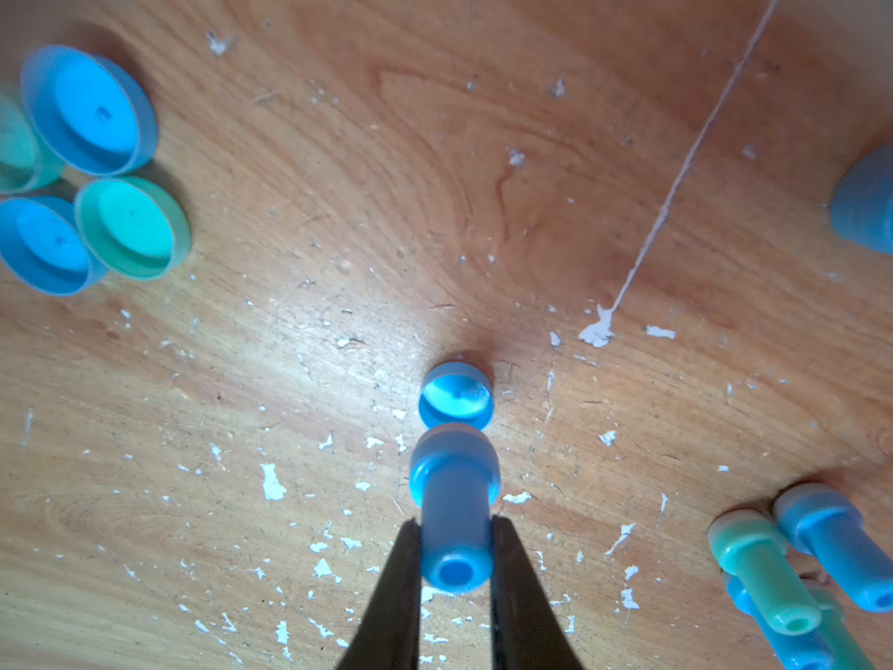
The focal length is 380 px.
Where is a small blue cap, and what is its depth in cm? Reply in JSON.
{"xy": [457, 397], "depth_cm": 12.6}
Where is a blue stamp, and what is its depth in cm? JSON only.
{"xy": [454, 498], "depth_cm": 9.1}
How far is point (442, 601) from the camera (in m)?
0.19
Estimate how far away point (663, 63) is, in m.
0.09
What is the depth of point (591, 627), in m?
0.20
